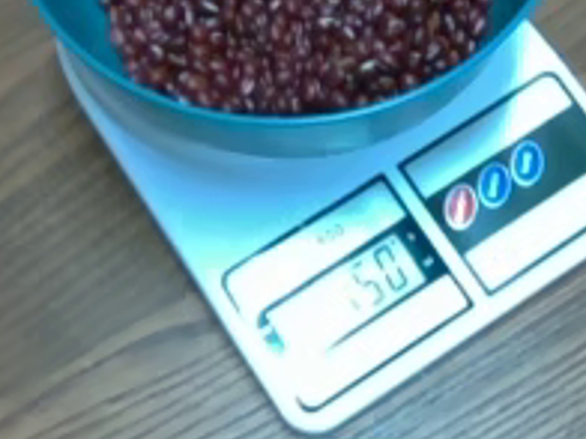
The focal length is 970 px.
[request] For this image, determine the depth of pixel (375, 228). [inches] Roughly is fine.
[reply] 13
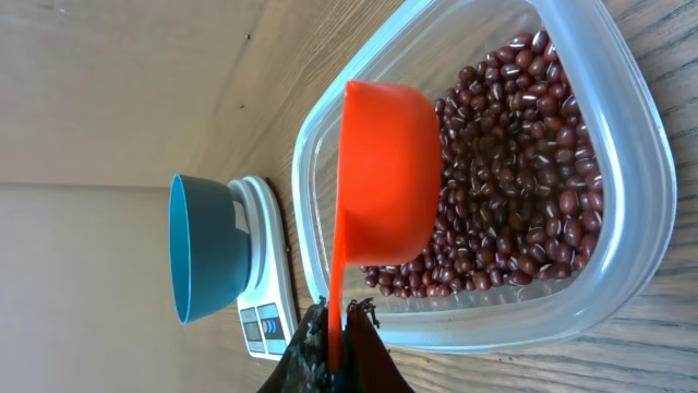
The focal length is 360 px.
[request] For this image, determine the depth of pixel (495, 257). [inches] Roughly is fine.
[reply] 6
